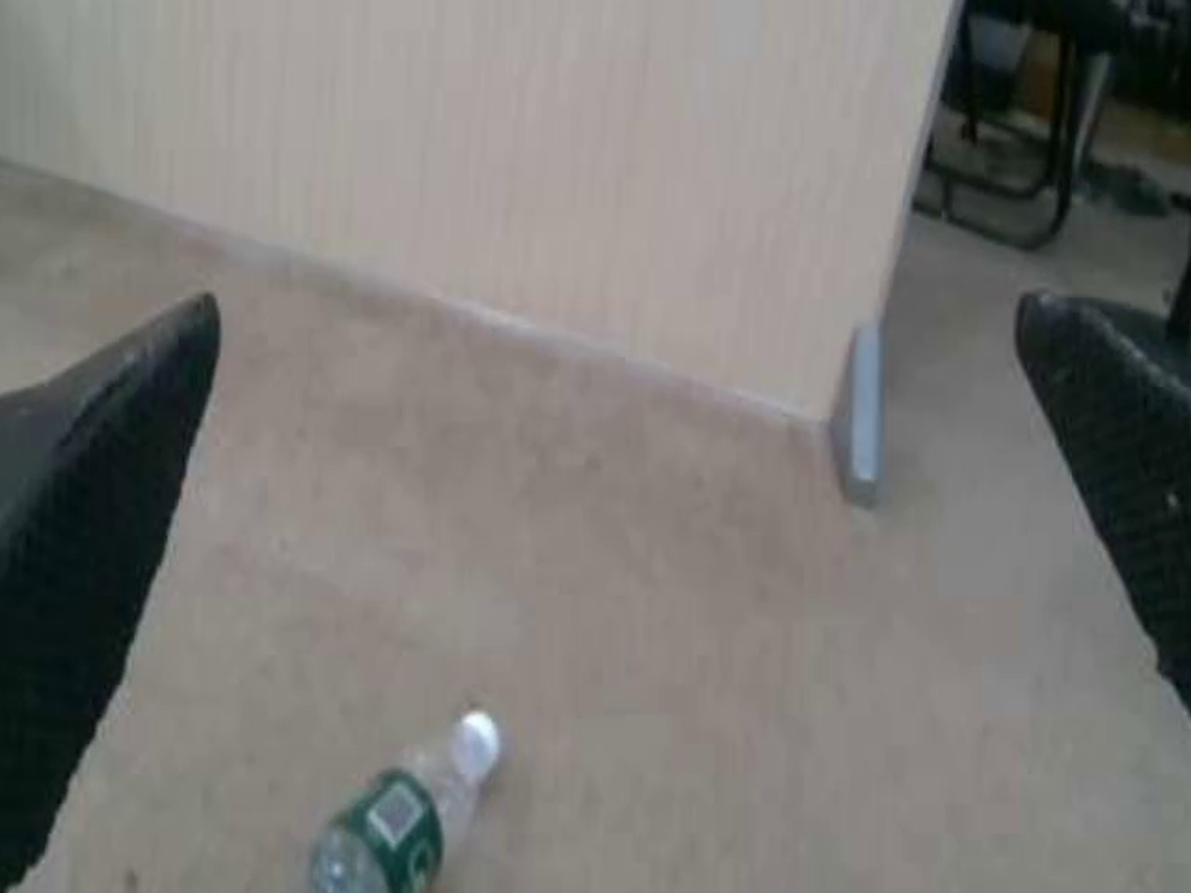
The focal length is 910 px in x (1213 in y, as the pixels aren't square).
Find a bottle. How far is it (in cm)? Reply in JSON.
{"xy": [402, 815], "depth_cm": 51.8}
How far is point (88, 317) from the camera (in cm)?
100.5
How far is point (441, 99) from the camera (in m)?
1.116
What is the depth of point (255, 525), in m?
0.784
